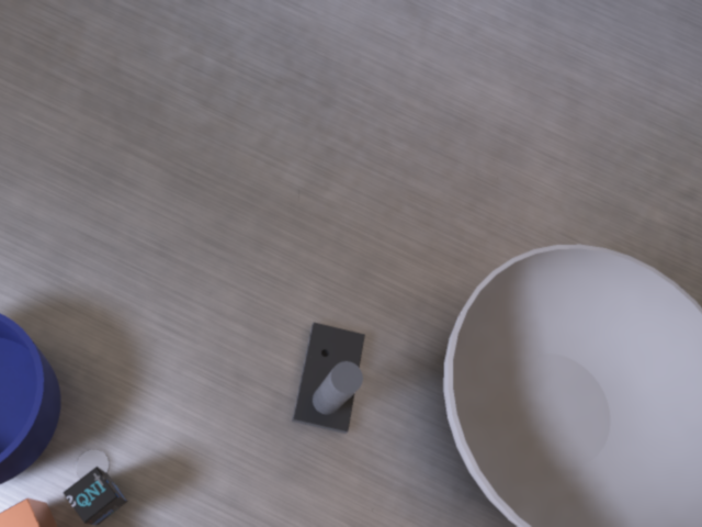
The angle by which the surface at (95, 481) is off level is 0°.
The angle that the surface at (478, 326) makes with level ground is 48°.
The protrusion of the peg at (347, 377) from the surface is 68 millimetres.
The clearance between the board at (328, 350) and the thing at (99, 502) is 110 millimetres.
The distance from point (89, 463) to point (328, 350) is 164 millimetres.
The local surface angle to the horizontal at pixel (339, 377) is 0°.
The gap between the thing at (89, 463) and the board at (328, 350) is 115 millimetres.
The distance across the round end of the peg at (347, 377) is 18 millimetres.
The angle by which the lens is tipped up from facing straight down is 25°.
